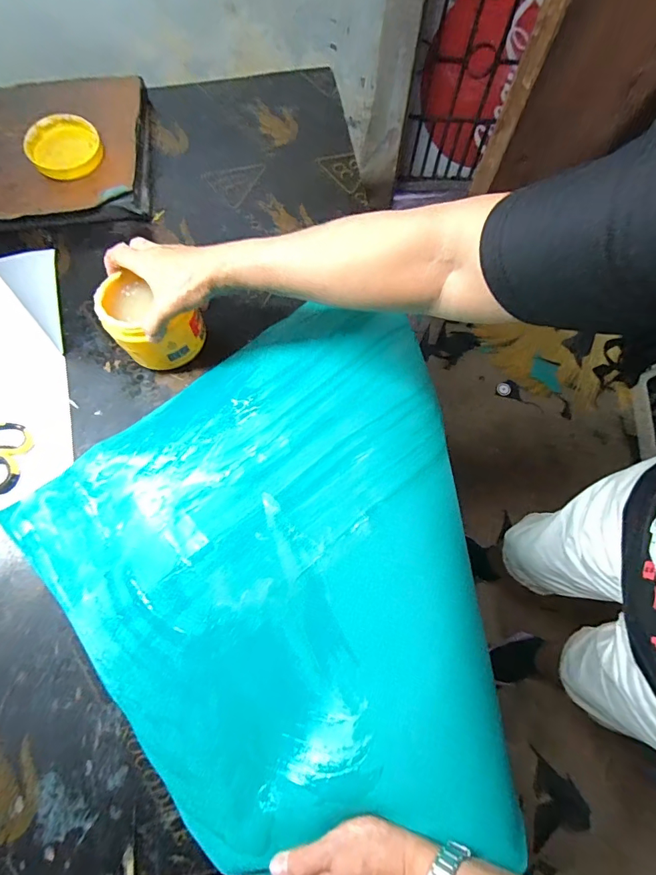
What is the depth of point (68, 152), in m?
0.558
